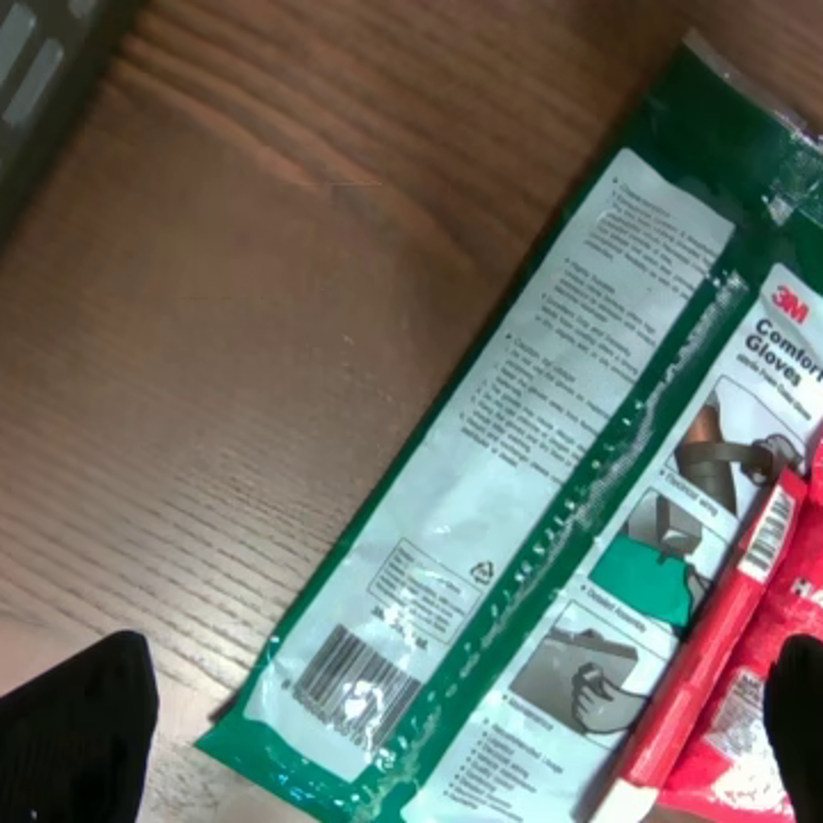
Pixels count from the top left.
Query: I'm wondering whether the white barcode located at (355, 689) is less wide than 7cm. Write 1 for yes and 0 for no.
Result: 1
